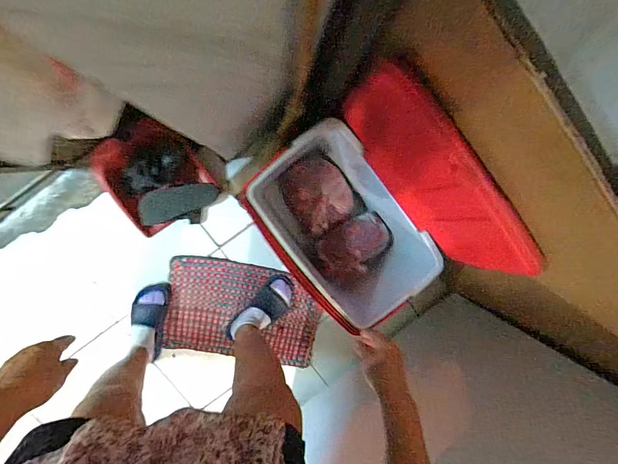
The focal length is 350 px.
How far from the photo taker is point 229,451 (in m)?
0.444

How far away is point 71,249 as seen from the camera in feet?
3.344

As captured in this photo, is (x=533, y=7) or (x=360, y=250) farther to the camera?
(x=360, y=250)

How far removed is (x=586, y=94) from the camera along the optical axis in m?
0.496

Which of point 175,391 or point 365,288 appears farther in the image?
point 175,391

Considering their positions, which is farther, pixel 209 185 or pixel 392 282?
pixel 209 185

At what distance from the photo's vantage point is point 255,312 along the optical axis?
103.2cm

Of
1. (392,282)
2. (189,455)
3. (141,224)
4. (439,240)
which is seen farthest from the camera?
(141,224)

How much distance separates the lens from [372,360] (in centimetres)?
54.5

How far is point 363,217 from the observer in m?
0.969

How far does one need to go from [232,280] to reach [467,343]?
71.8cm

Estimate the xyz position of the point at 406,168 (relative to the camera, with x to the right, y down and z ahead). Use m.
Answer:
(0.193, -0.125, 0.684)

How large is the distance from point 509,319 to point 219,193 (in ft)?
2.811

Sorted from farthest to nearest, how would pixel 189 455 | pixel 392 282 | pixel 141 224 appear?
1. pixel 141 224
2. pixel 392 282
3. pixel 189 455

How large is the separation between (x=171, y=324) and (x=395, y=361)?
793mm

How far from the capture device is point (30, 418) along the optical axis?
96.7cm

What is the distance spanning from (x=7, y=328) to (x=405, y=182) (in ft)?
4.024

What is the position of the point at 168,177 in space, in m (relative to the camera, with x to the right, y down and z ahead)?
(-0.412, -0.159, 1.011)

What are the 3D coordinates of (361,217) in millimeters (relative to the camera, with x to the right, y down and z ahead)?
(146, -42, 969)

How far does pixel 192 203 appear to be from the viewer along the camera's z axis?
3.455 ft

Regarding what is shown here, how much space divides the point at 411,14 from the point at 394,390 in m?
0.565

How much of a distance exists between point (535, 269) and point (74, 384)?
1230mm

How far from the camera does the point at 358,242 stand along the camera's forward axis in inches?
38.20
